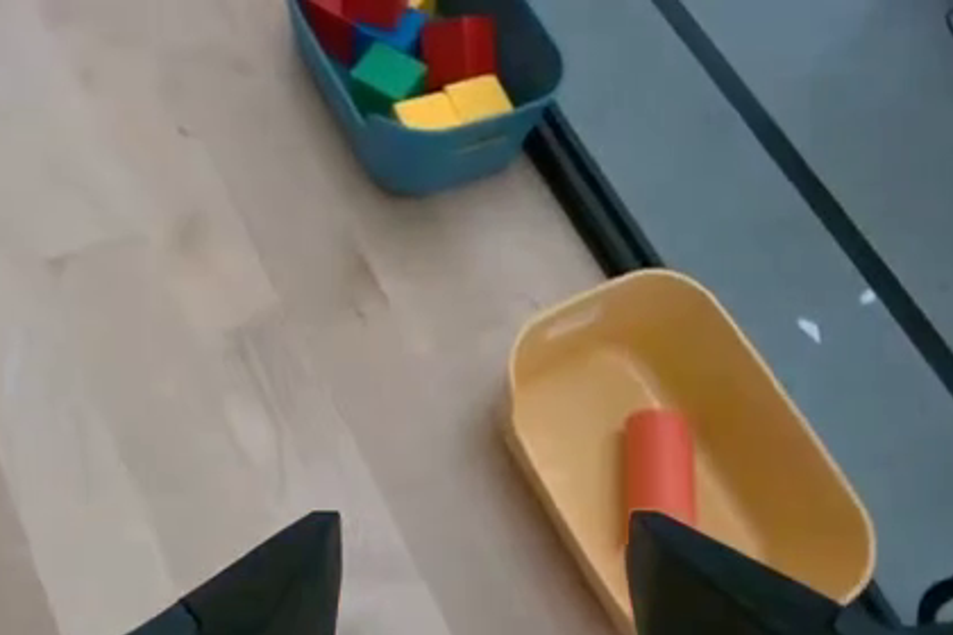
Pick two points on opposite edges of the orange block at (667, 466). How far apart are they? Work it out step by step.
Actual span ≈ 3.1 cm
Opposite edges: (622, 466), (695, 466)
Apparent span = 695 − 622 = 73 px
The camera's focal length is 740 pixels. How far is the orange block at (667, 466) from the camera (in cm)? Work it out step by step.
Depth = focal length × actual span / apparent span = 740 × 3.1 / 73 = 31.4 cm
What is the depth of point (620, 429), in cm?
35.1
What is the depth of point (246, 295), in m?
0.350
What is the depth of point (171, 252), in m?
0.352
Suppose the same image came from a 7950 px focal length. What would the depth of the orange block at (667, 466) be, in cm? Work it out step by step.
Depth = focal length × actual span / apparent span = 7950 × 3.1 / 73 = 337.6 cm
